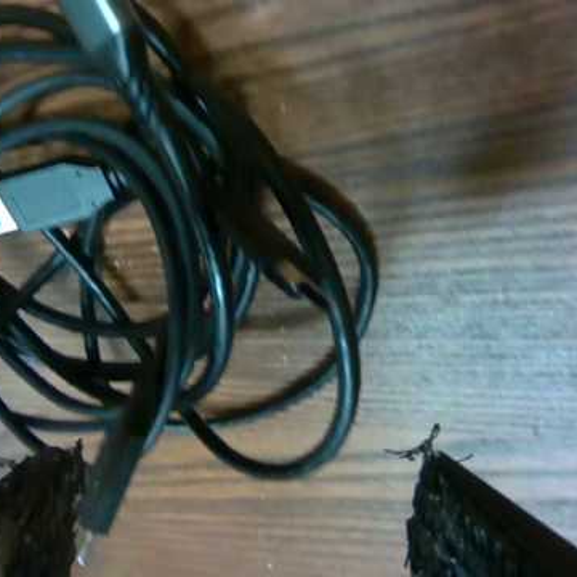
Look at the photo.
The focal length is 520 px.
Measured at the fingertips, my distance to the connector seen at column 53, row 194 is 8.3 cm.
